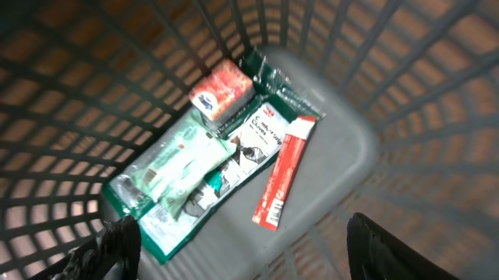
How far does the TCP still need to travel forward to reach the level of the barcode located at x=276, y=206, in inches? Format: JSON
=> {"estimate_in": 7.4}
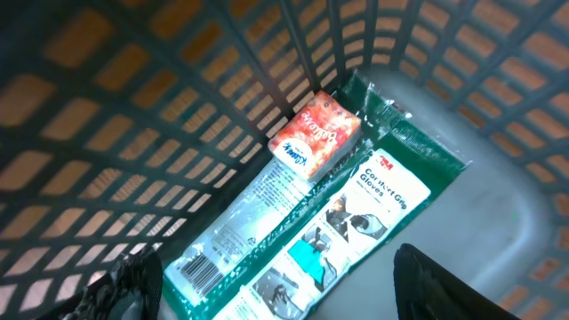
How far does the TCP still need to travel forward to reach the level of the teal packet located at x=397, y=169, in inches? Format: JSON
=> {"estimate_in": 6.3}
